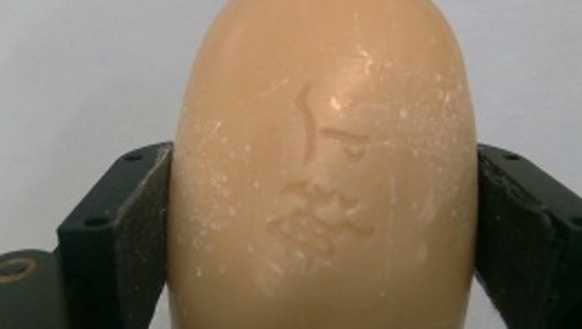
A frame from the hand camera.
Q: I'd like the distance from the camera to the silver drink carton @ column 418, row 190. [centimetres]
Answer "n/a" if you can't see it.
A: n/a
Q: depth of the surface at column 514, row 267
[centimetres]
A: 8.4 centimeters
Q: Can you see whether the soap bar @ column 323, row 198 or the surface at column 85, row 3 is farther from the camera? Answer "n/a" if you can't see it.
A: The surface at column 85, row 3
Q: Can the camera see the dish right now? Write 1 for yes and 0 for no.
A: 0
